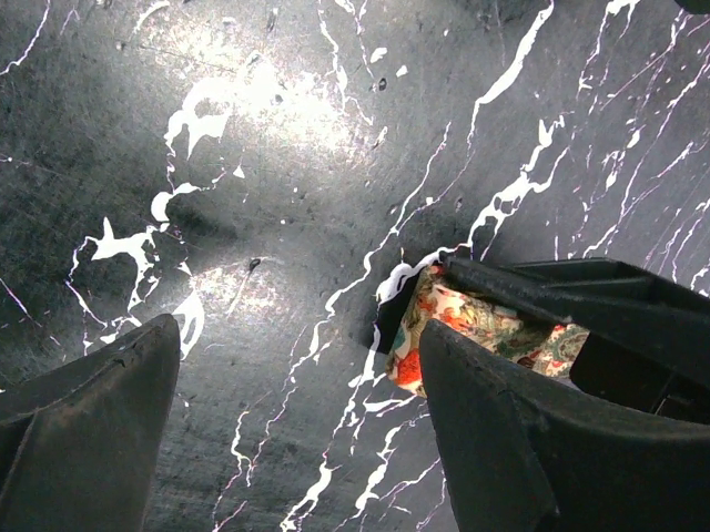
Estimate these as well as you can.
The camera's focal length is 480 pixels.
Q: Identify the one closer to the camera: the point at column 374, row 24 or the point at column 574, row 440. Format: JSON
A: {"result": "point at column 574, row 440"}
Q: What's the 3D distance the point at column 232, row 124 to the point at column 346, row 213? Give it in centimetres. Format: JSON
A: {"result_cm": 5.6}
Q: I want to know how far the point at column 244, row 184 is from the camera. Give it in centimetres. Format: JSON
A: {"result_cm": 16.4}
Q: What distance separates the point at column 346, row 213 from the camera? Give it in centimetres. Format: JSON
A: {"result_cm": 18.8}
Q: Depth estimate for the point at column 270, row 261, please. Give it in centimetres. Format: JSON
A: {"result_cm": 17.9}
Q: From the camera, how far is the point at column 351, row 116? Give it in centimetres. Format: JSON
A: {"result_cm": 17.5}
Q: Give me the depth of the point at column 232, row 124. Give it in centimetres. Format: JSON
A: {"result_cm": 15.5}
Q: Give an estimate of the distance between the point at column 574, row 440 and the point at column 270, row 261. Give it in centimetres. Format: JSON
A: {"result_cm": 13.0}
